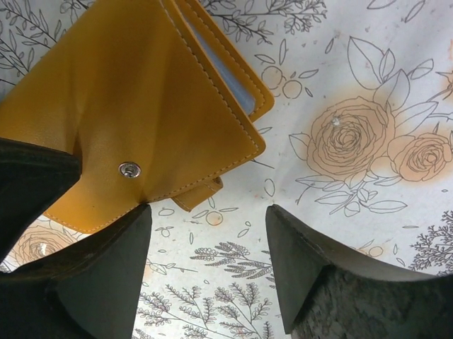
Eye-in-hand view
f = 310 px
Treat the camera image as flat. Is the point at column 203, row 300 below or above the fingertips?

Below.

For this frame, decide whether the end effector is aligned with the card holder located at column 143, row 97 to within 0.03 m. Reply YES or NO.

NO.

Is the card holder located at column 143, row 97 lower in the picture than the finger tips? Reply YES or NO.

NO.

